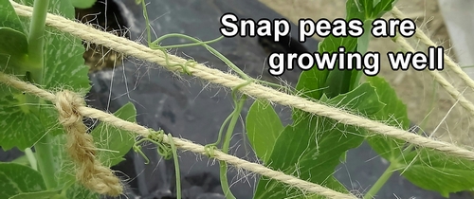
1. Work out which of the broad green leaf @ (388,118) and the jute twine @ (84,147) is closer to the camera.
the jute twine
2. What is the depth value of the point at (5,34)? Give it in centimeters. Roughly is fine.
20 cm
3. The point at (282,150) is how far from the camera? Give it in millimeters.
213 mm
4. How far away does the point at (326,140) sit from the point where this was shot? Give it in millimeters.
210 mm
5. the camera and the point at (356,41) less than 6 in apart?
no
